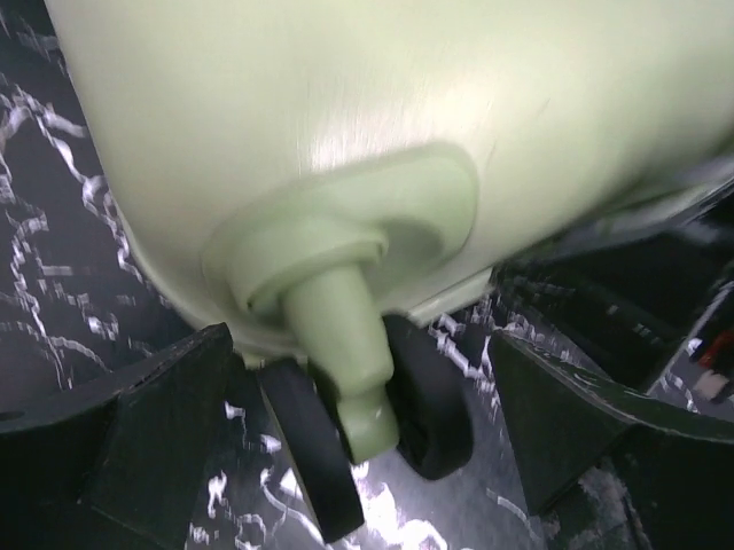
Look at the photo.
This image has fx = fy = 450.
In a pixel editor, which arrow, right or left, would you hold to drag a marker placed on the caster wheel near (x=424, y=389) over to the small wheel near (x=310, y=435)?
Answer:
left
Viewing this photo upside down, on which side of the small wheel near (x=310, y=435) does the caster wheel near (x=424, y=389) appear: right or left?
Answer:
left
